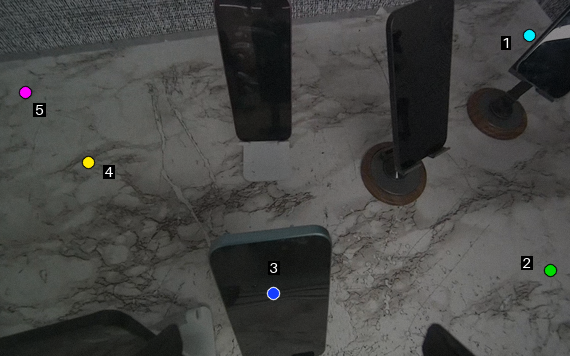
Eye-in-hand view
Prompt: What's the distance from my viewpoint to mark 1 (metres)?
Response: 0.469 metres

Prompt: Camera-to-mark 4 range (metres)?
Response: 0.370 metres

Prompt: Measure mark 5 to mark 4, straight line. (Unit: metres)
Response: 0.169 metres

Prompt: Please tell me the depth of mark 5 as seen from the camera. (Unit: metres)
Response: 0.422 metres

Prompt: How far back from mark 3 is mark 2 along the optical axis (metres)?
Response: 0.130 metres

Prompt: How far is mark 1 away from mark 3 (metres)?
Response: 0.659 metres

